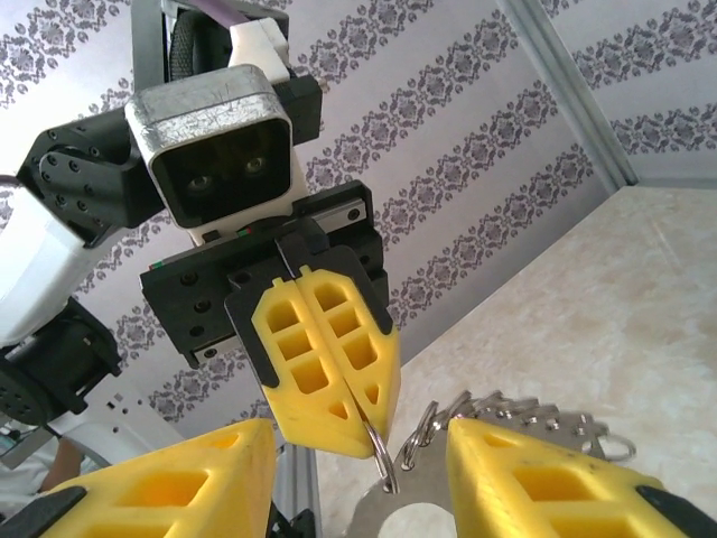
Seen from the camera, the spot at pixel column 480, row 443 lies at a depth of 77 millimetres.
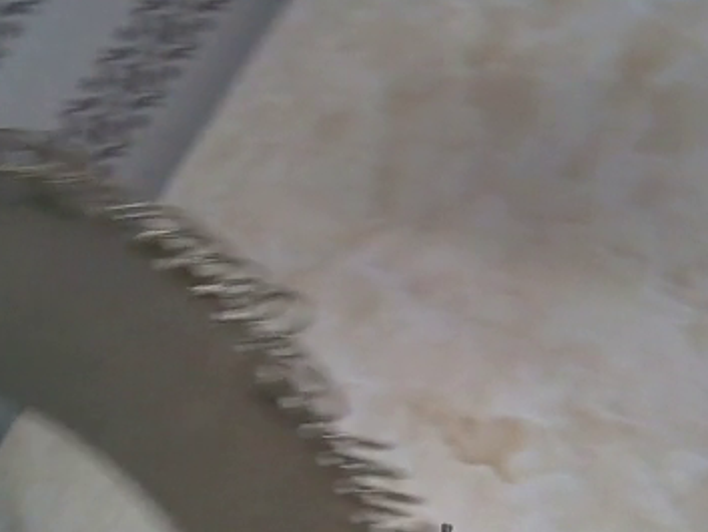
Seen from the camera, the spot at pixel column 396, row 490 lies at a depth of 372 millimetres.
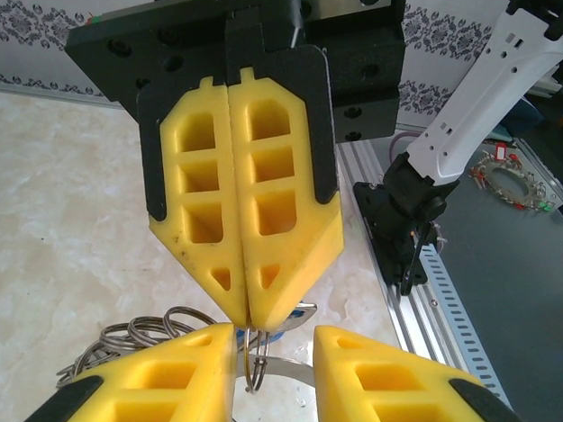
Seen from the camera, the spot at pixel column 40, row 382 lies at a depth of 326 millimetres.
